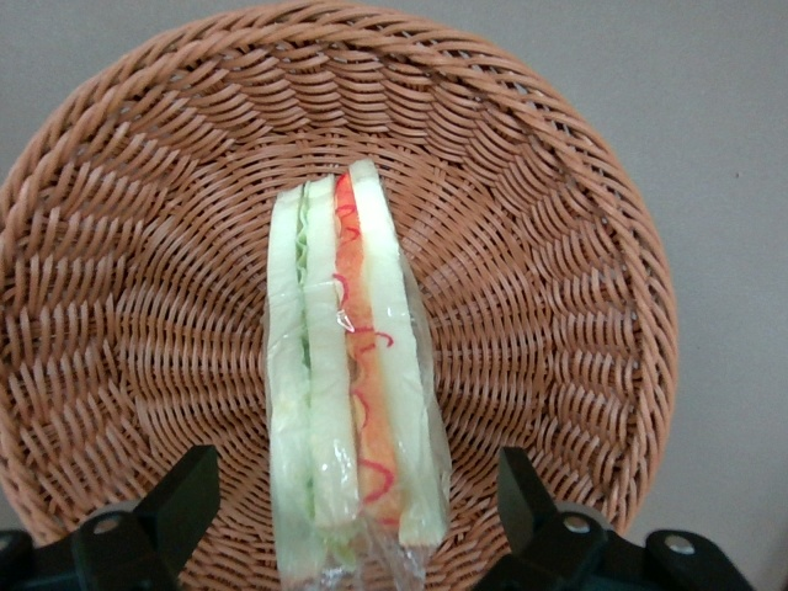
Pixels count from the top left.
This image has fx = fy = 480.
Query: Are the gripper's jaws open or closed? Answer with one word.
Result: Open
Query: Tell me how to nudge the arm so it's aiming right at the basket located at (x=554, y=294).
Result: Right: 8.8cm / up: 4.4cm.
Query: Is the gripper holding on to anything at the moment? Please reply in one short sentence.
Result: No, the gripper isn't holding anything.
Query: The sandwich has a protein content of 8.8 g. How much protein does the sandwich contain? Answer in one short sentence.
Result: The sandwich contains 8.8 g of protein.
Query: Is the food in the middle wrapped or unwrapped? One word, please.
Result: Wrapped
